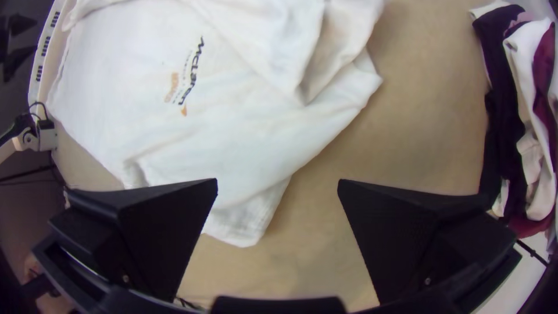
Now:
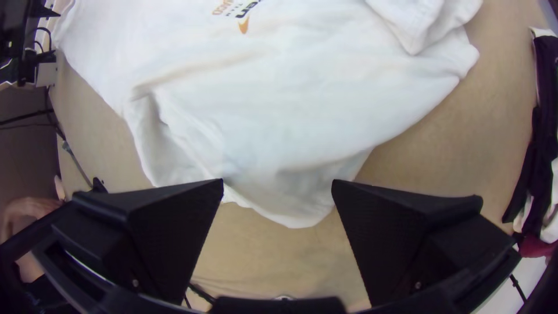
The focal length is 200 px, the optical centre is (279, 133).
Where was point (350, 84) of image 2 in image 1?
[261, 138]
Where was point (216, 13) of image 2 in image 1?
[166, 101]
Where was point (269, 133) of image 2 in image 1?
hidden
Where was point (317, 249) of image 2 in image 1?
[278, 262]
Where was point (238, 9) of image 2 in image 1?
[179, 96]
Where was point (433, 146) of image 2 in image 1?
[352, 167]
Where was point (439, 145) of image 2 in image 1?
[359, 166]
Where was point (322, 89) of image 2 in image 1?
[242, 146]
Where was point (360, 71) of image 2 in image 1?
[267, 127]
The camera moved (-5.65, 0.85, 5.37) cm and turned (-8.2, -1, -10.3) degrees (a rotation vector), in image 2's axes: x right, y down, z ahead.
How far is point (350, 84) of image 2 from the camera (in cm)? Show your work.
In image 1: (261, 138)
Lens distortion: small
With the camera's turn undone = (261, 138) rotated by (8.2, 1, 10.3) degrees = (266, 106)
Shift in x = 266 − 350 = -84 px
Pixels from centre = 266 − 279 = -13 px
Depth = (focal length × move right − pixels from centre × move ahead) ÷ shift = (200 × (-5.65) − (-13) × 5.37) ÷ (-84) = (-1130 − (-69.81)) ÷ (-84) = -1060.19 ÷ (-84) = 12.6 cm
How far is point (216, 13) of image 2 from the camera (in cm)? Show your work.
In image 1: (166, 101)
Lens distortion: too large to triangulate
Estimated depth ≈ 13.2 cm
